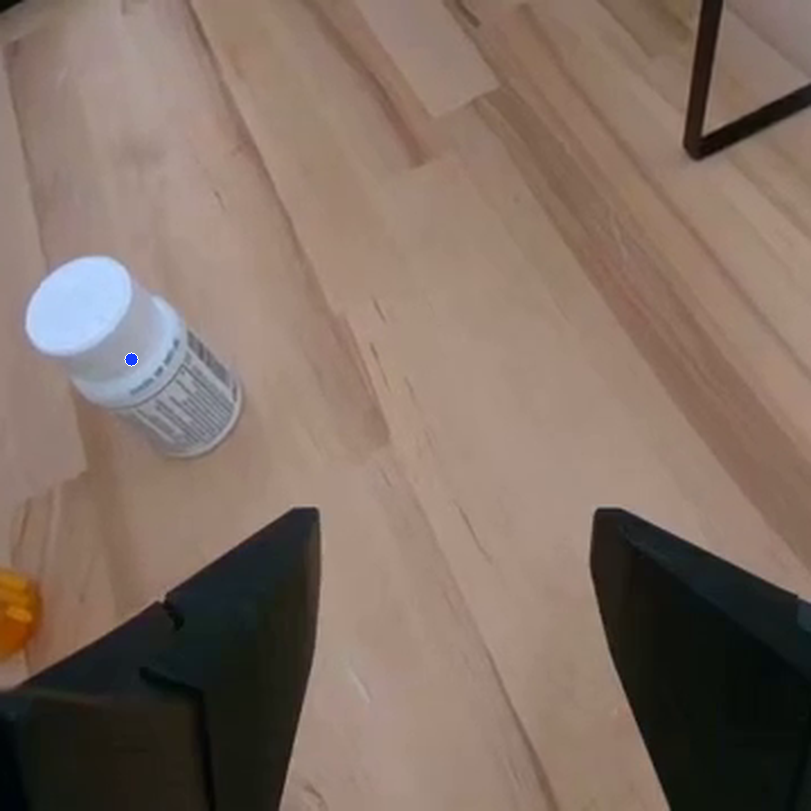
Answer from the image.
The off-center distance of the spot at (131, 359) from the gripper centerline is 110 mm left.
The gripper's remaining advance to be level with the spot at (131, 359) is 169 mm.
